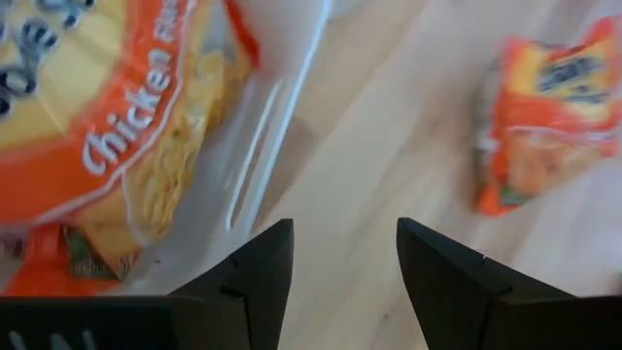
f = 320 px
What depth would a depth sensor at the camera report for the surface at (x=314, y=164) in centimetres?
18.1 cm

What depth would a depth sensor at the camera report for the surface at (x=226, y=240) in centimetres?
16.1 cm

What depth would a depth sensor at the camera report for the surface at (x=173, y=271) in centimetres?
15.0 cm

What depth would a depth sensor at the camera report for the surface at (x=400, y=47) in centimetres?
20.9 cm

What depth would a depth sensor at the camera report for the surface at (x=58, y=205) in centimetres?
8.8 cm

What depth would a depth sensor at the camera report for the surface at (x=93, y=213) in centimetres?
9.4 cm

The surface at (x=58, y=205) from the surface at (x=314, y=164), distance in centimetres?
11.9 cm

